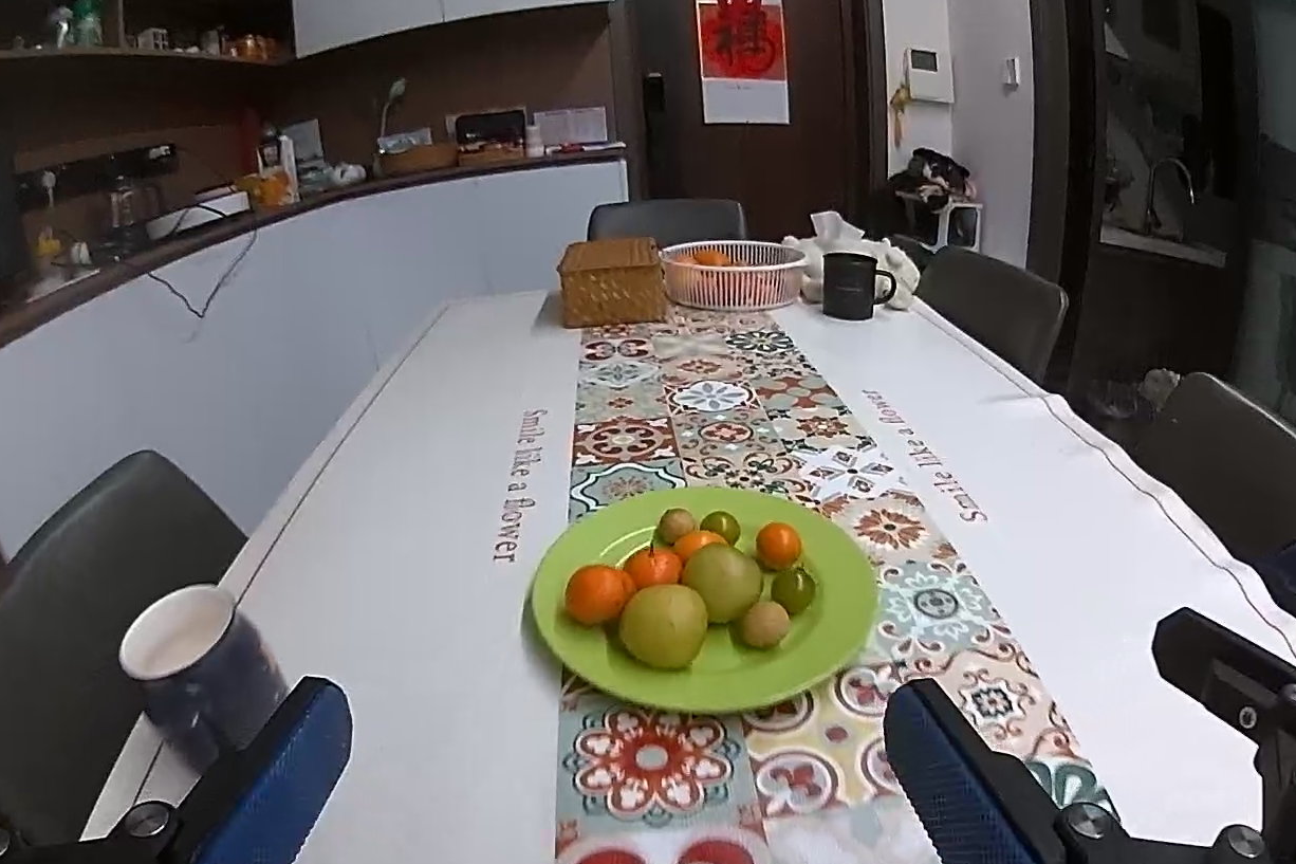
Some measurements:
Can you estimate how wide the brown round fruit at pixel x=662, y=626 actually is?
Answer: It measures about 48 millimetres.
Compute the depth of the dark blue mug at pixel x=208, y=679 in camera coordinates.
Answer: The dark blue mug at pixel x=208, y=679 sits about 281 millimetres away.
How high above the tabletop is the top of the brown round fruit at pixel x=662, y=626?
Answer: Its top is 53 millimetres up.
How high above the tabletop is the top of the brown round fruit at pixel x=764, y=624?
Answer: Its top is 28 millimetres up.
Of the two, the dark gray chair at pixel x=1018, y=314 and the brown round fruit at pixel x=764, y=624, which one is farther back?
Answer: The dark gray chair, by depth.
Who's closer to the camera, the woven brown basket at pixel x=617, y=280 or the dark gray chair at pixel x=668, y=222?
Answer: the woven brown basket
